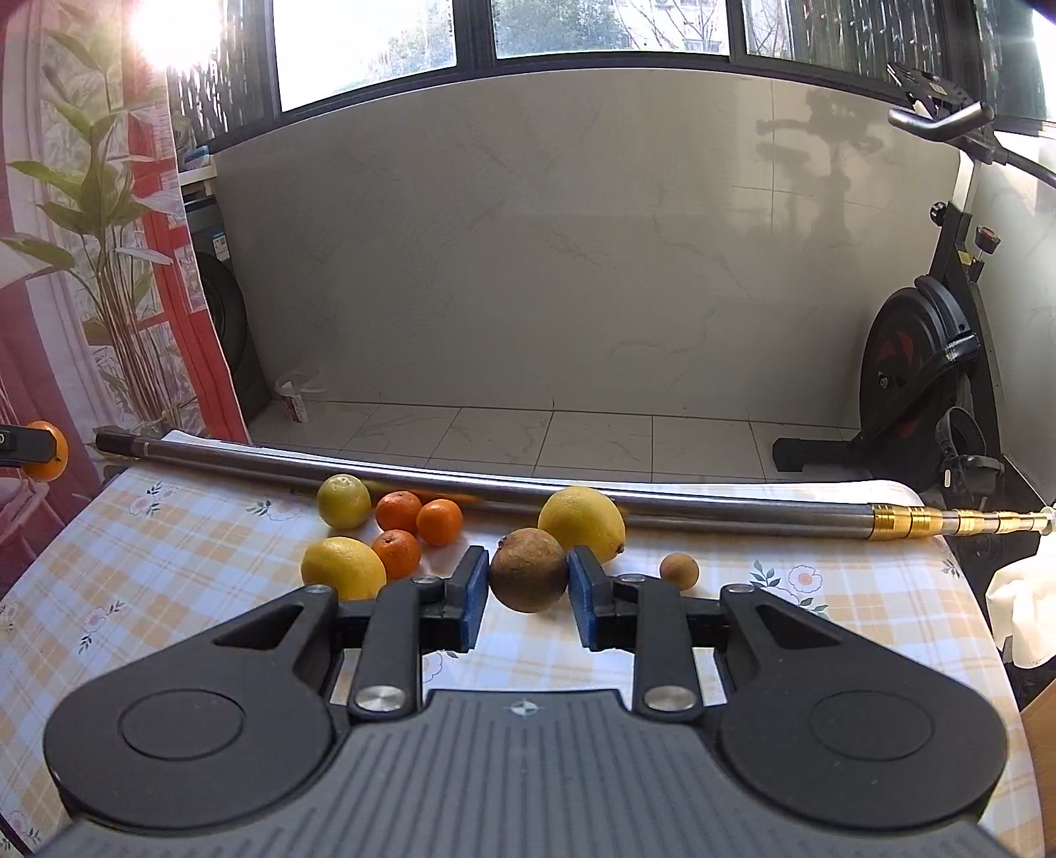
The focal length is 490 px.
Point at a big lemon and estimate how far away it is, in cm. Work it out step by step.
Location: (577, 513)
Endpoints: (552, 495), (619, 552)
Size in the image = sqrt((619 - 552)^2 + (552 - 495)^2) = 88 px
Actual size: about 5.8 cm
Depth = focal length * actual size / size in the image = 490 * 5.8 / 88 = 32.3 cm
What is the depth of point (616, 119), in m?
0.959
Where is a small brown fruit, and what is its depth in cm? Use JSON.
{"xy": [529, 570], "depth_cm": 12.1}
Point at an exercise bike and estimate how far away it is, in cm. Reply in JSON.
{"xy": [929, 385], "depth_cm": 70.6}
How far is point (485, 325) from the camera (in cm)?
131.1
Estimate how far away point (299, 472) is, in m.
0.428
